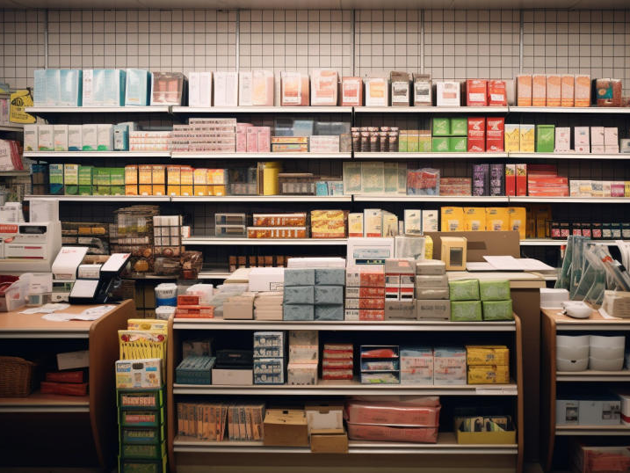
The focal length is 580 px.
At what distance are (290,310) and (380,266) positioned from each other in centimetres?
61

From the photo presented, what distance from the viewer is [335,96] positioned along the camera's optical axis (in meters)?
5.73

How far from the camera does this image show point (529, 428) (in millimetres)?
3351

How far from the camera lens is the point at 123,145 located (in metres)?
5.99

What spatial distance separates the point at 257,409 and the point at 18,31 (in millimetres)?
5562

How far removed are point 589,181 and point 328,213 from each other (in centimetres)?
263

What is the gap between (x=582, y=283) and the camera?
12.0ft

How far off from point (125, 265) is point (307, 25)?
12.1 ft

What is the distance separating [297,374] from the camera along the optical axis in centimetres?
336

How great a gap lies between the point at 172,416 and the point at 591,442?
252cm

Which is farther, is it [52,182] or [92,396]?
[52,182]

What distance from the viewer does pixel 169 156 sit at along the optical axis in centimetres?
591

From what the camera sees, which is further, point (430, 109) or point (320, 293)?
point (430, 109)

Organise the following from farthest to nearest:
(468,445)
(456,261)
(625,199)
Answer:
(625,199), (456,261), (468,445)

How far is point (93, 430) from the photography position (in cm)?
345

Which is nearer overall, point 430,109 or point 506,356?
point 506,356

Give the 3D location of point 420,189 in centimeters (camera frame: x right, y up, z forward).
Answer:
(105, 47, 571)

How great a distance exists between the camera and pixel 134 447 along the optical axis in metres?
3.42

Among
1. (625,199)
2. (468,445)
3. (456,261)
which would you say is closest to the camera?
(468,445)

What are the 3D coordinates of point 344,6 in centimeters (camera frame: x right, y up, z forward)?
(32, 247, 626)

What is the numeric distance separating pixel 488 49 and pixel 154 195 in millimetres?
3897

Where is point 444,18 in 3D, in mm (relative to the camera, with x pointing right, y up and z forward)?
(1425, 2408, 6335)

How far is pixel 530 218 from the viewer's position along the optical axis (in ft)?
19.2
